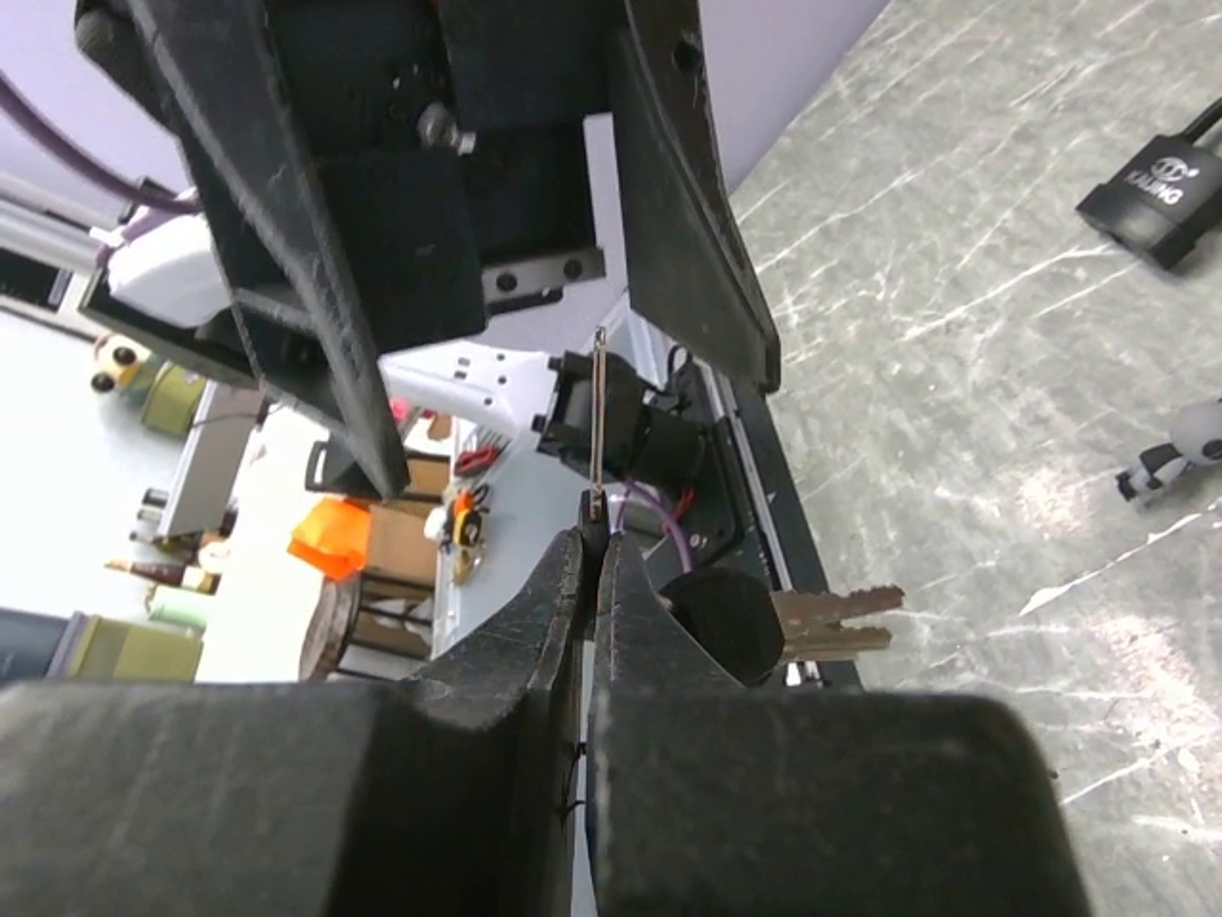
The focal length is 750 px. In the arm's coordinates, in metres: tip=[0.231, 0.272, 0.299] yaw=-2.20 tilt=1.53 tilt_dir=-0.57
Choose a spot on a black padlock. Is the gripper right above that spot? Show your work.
Black padlock: at (1152, 191)
Spot straight below the gripper: (598, 547)
Gap right in the picture ≈ 0.083 m
Gap up in the picture ≈ 0.238 m
Picture right, in the arm's axes = (cos(yaw), sin(yaw)) = (cos(-2.20), sin(-2.20)) = (-0.589, -0.808)
Picture up, in the arm's axes = (-sin(yaw), cos(yaw)) = (0.808, -0.589)
Move = gap right · picture right + gap up · picture up = 0.083 · (-0.589, -0.808) + 0.238 · (0.808, -0.589) = (0.143, -0.207) m
Goal = tip + move = (0.231, 0.272) + (0.143, -0.207) = (0.374, 0.065) m
Length of the move = √(0.143² + (-0.207)²) = 0.252 m
Lined up (within 0.02 m)? 0.252 ≥ 0.02, so no
